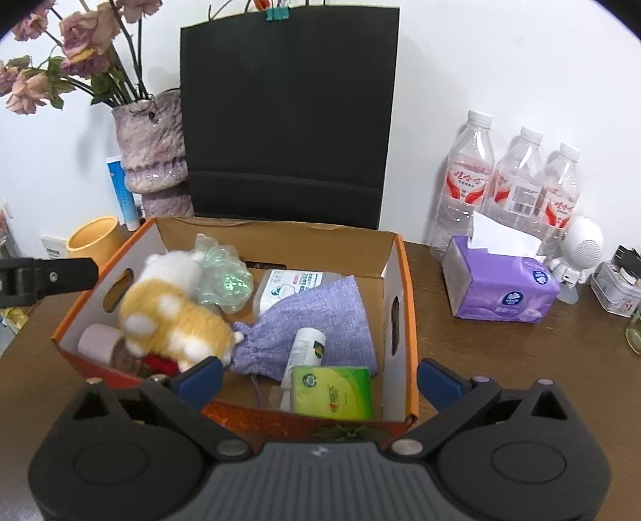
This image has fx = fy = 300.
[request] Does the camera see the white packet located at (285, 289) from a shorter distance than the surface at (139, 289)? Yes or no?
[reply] no
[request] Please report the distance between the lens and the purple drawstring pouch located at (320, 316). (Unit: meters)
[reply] That's 0.280 meters.
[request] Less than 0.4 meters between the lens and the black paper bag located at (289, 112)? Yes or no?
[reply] yes
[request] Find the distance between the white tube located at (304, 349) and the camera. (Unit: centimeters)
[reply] That's 25.9 centimeters.
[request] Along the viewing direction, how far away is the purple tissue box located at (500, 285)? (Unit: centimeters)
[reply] Approximately 29.5 centimeters.
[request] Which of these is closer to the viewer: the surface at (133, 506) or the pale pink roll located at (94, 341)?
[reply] The nearer one is the surface at (133, 506).
